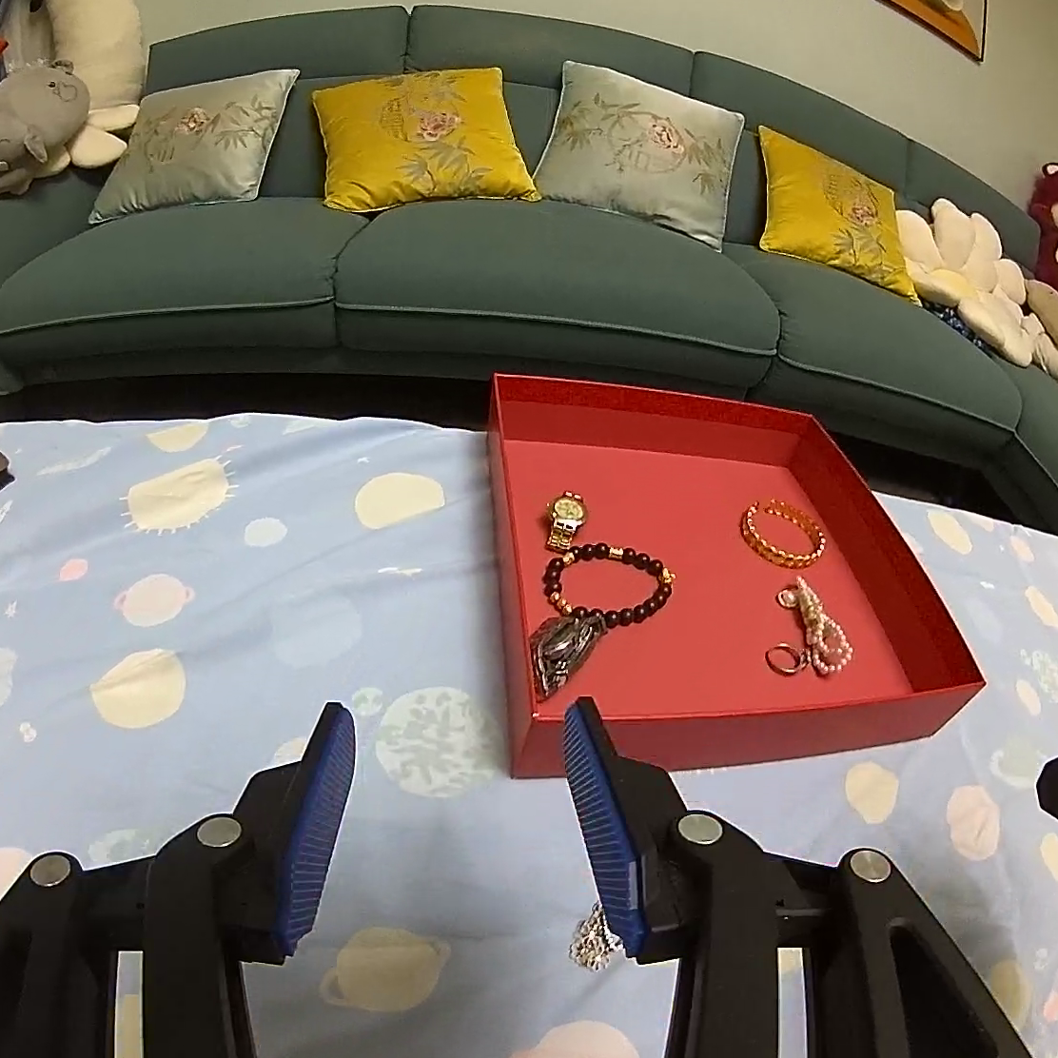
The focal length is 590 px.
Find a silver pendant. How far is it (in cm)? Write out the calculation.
Location: (561, 644)
Edges: (538, 628), (580, 667)
Span in pixels = √((580 − 538)² + (667 − 628)²) = 57 px
Real span ≈ 2.6 cm
Depth = focal length × real span ÷ span in pixels = 590 × 2.6 ÷ 57 = 26.9 cm
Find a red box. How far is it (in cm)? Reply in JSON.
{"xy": [667, 472], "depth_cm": 37.8}
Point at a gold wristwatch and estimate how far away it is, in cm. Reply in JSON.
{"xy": [566, 511], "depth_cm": 31.7}
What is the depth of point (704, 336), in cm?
80.1
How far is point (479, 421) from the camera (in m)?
1.120
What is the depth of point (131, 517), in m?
0.308
